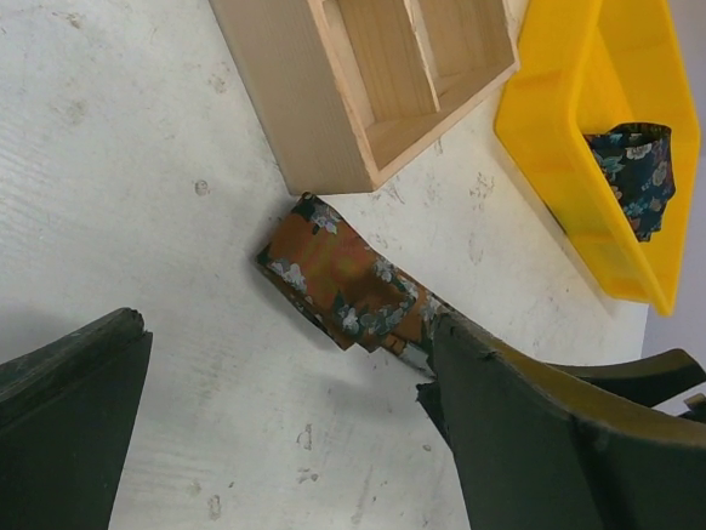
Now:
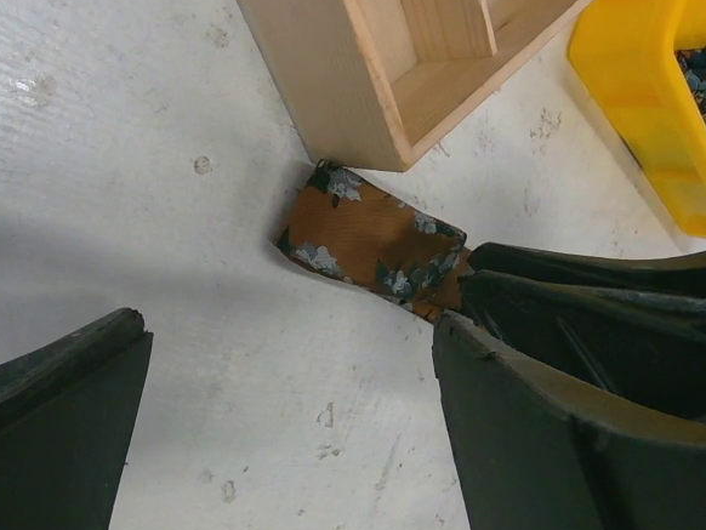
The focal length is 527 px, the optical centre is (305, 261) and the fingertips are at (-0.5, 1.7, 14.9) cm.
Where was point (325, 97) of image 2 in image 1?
[307, 132]
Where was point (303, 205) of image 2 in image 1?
[287, 228]
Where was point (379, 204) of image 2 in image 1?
[349, 241]
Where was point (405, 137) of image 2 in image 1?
[374, 162]
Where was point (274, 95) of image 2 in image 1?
[261, 136]
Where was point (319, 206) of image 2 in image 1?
[301, 231]
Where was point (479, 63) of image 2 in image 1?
[426, 118]
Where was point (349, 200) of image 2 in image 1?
[327, 232]
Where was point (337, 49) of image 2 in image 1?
[319, 90]
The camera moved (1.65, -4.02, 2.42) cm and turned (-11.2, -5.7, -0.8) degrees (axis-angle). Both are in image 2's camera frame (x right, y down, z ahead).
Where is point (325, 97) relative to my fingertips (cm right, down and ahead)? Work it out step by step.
Same point in image 1: (307, 132)
Lens distortion: small
Corrected for the turn = (307, 132) rotated by (11.2, 5.7, 0.8) degrees = (365, 15)
Disparity in y = 15 - 97 = -82 px
Pixels from centre = 15 - 261 = -246 px
Depth = (focal length × move down - pixels from centre × move ahead) / disparity = (527 × (-4.02) - (-246) × 2.42) / (-82) = (-2118.54 - (-595.32)) / (-82) = -1523.22 / (-82) = 18.6 cm
Right of the camera = (x - centre x) × depth / focal length = (325 - 305) × 18.6 / 527 = 0.7 cm
Down from the camera = (y - centre y) × depth / focal length = (97 - 261) × 18.6 / 527 = -5.8 cm
Offset = (right, down, depth) - fingertips = (0.7, -5.8, 18.6) - (-0.5, 1.7, 14.9) = (1.2, -7.5, 3.7) cm
Is that point where the fingertips would close? no
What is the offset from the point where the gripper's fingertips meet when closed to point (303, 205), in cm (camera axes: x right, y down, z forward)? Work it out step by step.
Same point in image 1: (287, 228)
Lens distortion: small
Corrected for the turn = (287, 228) rotated by (11.2, 5.7, 0.8) degrees = (341, 122)
Disparity in y = 122 - 205 = -83 px
Pixels from centre = 122 - 261 = -139 px
Depth = (focal length × move down - pixels from centre × move ahead) / disparity = (527 × (-4.02) - (-139) × 2.42) / (-83) = (-2118.54 - (-336.38)) / (-83) = -1782.16 / (-83) = 21.5 cm
Right of the camera = (x - centre x) × depth / focal length = (303 - 305) × 21.5 / 527 = -0.1 cm
Down from the camera = (y - centre y) × depth / focal length = (205 - 261) × 21.5 / 527 = -2.3 cm
Offset = (right, down, depth) - fingertips = (-0.1, -2.3, 21.5) - (-0.5, 1.7, 14.9) = (0.4, -4.0, 6.6) cm
Is that point where the fingertips would close? no
